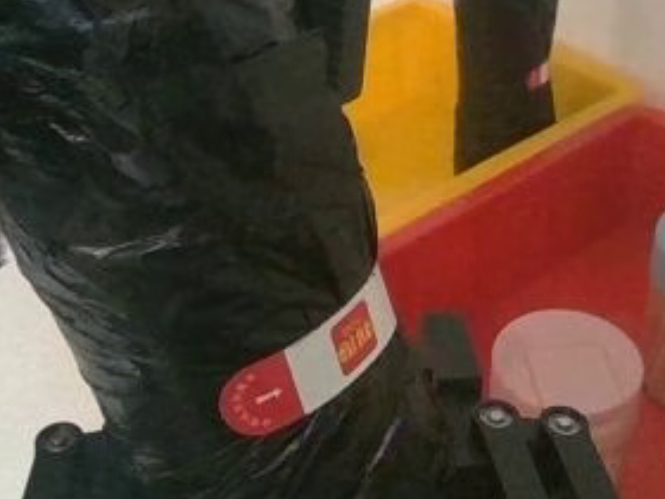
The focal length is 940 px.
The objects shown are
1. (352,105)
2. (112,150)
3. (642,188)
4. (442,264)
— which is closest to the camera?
(112,150)

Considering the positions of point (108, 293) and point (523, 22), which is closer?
point (108, 293)

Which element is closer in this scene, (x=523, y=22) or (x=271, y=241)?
(x=271, y=241)

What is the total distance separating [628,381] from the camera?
1.030ft

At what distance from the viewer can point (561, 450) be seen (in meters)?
0.15

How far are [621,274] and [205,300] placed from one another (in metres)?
0.38

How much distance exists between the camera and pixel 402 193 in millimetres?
537

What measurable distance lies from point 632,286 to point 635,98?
0.309 ft

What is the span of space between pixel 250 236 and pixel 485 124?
35.9 centimetres

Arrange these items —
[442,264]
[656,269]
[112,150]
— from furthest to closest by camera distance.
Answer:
1. [442,264]
2. [656,269]
3. [112,150]

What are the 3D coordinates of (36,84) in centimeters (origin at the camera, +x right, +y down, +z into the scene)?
(-3.1, -1.8, 9.6)

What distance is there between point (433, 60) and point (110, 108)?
0.50 meters

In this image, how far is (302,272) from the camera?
0.408 feet

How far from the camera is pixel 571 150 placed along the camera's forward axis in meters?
0.45

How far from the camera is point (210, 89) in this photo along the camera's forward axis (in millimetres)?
114

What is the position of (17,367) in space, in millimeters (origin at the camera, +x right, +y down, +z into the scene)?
(-155, 57, 455)

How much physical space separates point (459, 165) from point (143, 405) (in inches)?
14.86

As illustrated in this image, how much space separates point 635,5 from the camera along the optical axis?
0.48 m

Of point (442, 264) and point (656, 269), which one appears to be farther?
point (442, 264)

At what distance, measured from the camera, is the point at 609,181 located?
18.66 inches

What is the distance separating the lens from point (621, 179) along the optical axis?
0.48 meters

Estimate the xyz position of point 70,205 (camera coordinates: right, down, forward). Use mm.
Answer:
(-34, -6, 117)

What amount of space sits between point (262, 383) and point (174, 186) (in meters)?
0.03
